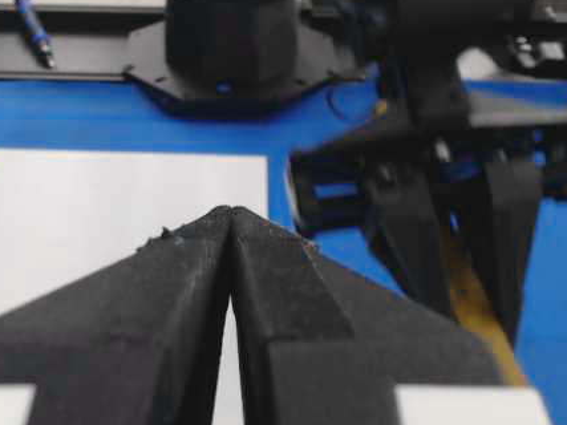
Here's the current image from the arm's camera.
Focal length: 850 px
<question>Looking at this photo, what's the depth of the blue pen seen at column 33, row 28? No need to be exact.</question>
<answer>851 millimeters.</answer>
<question>If you stretched a string from the blue pen seen at column 33, row 28 straight to pixel column 547, row 84, how long would it be? No need to be exact.</question>
<answer>507 millimeters.</answer>
<question>farther from camera: pixel column 233, row 389 than pixel column 566, row 59?</question>
<answer>Nope.</answer>
<question>Distance, pixel column 233, row 389 to pixel column 89, row 41? No need to be exact.</question>
<answer>502 millimeters.</answer>
<question>What's the spatial distance between pixel column 566, row 59 and pixel column 430, row 334? No need to be exact.</question>
<answer>861 millimeters.</answer>
<question>Range to pixel column 89, row 41? No need to be exact.</question>
<answer>862 millimeters.</answer>
<question>Who's farther from the camera here, pixel column 430, row 334 or pixel column 547, row 84?</question>
<answer>Pixel column 547, row 84.</answer>
